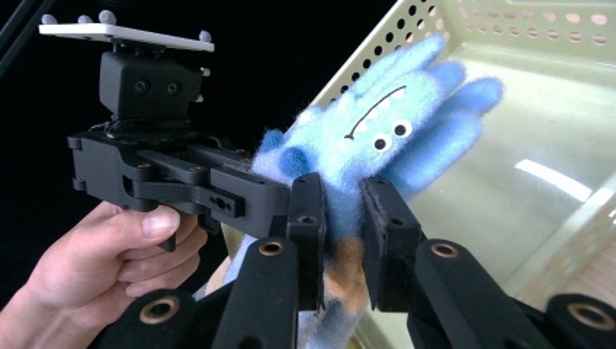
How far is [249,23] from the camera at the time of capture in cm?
73.5

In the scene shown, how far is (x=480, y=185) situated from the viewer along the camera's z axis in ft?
0.760

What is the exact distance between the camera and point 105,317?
0.652 ft

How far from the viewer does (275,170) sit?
133mm

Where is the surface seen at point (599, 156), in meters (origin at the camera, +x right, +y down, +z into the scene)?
(0.178, -0.011, 0.191)

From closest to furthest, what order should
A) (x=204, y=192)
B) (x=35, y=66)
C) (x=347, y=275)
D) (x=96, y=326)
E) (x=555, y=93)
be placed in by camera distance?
(x=347, y=275)
(x=204, y=192)
(x=96, y=326)
(x=555, y=93)
(x=35, y=66)

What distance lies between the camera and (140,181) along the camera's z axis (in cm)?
13.8

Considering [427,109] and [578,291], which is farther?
[578,291]

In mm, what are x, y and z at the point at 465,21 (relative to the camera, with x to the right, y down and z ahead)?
(141, -137, 280)

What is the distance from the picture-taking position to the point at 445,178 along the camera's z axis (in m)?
0.254

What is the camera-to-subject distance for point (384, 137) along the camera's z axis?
0.298ft

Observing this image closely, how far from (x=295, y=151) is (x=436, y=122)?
0.054m

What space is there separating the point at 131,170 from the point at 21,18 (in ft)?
2.260

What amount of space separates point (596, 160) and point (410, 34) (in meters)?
0.175

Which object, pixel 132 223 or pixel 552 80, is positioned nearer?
pixel 132 223

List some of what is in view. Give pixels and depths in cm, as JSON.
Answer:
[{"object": "toy", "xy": [377, 131], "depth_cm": 9.2}, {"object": "basket", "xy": [551, 109], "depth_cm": 22.3}]

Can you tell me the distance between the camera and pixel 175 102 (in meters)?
0.196

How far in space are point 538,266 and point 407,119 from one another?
0.084 meters
